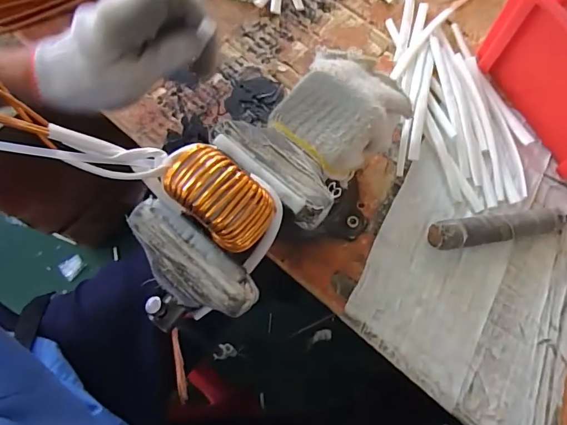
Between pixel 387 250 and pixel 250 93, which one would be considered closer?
pixel 387 250

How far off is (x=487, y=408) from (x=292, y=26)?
443 mm

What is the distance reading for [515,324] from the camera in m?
0.40

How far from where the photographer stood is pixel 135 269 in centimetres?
56.4

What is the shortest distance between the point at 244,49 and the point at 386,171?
0.22m

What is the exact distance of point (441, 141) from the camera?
1.496 ft

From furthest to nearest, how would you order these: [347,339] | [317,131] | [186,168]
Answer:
[347,339]
[317,131]
[186,168]

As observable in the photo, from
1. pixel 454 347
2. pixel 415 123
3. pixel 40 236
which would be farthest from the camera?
pixel 40 236

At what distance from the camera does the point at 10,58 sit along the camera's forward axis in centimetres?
36.3

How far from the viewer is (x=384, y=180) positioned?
1.480 feet

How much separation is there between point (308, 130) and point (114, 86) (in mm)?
154

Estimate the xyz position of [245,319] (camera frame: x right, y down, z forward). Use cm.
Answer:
(-10.2, 29.0, 119.5)

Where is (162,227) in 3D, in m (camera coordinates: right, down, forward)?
(-0.085, 0.011, 0.310)

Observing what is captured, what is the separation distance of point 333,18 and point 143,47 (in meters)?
0.27

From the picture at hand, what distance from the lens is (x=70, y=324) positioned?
1.759ft

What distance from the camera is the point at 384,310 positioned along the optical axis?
410 mm

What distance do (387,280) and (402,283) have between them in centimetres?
1.4

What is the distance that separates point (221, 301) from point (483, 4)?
47.5 centimetres

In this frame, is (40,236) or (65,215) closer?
(65,215)

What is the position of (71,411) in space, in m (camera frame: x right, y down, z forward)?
(-0.202, 0.190, 0.418)

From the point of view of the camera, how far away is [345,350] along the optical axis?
1.17 meters

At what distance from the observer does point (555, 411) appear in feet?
1.26

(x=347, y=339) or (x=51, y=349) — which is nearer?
(x=51, y=349)
